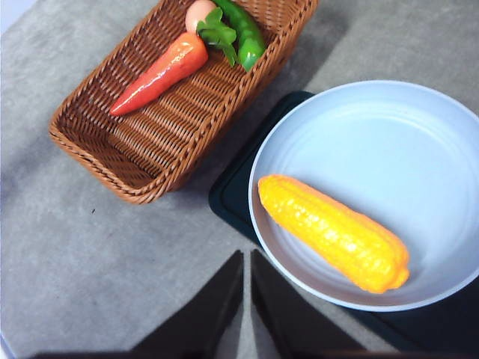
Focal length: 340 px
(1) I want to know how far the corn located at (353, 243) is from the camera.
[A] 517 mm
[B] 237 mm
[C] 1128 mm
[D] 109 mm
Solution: B
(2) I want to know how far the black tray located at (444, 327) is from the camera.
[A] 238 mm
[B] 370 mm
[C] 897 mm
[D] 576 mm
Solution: A
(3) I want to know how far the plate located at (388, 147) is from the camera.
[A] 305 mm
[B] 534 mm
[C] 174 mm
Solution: A
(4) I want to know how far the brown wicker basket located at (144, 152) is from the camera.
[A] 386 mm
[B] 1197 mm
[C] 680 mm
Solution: A
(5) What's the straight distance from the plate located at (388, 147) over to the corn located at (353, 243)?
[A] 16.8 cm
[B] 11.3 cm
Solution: B
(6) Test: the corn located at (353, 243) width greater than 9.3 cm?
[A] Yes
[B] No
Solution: B
